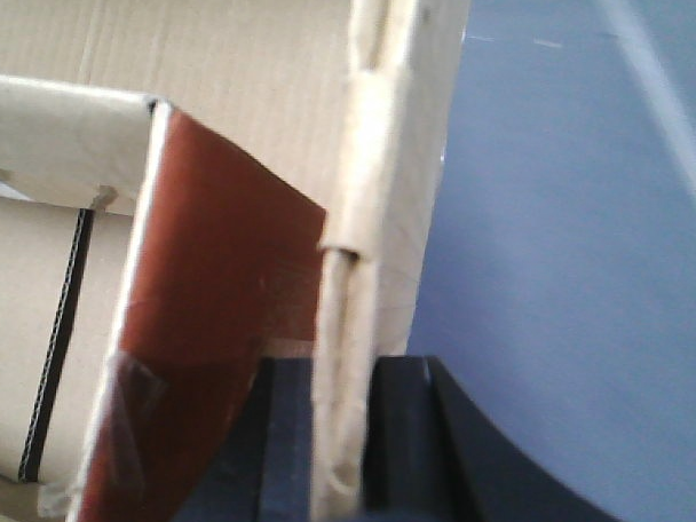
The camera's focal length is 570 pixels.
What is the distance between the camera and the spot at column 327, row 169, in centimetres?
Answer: 25.7 cm
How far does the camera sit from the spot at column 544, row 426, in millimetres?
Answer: 491 mm
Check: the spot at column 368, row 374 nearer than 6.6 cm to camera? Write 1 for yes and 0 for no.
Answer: 0
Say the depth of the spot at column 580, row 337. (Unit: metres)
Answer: 0.526 m
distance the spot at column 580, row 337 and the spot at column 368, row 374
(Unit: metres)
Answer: 0.490 m
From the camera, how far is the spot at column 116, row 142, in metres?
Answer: 0.136 m
